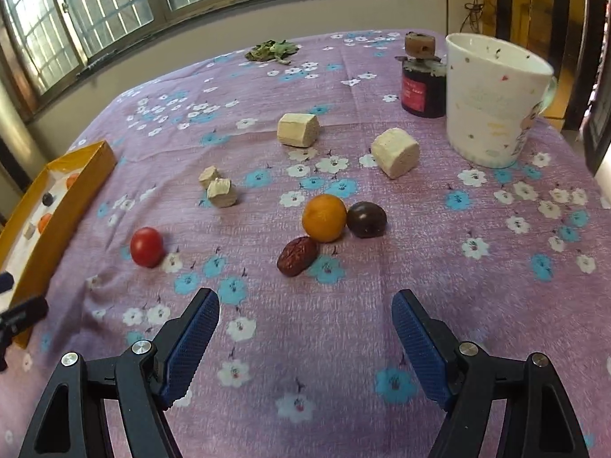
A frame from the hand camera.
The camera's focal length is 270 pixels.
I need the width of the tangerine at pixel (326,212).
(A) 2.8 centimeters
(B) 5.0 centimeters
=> (A)
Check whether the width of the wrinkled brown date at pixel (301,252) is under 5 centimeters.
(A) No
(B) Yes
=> (B)
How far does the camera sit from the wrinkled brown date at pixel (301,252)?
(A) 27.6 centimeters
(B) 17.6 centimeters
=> (B)
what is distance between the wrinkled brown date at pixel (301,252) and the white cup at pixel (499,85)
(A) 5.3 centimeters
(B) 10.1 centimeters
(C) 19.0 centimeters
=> (C)
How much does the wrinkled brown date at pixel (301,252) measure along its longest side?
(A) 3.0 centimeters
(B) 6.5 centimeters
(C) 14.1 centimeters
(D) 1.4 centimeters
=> (A)
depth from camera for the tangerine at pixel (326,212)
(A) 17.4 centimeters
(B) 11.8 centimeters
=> (A)
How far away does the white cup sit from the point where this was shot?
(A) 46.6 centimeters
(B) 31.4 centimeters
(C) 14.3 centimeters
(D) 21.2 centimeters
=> (C)
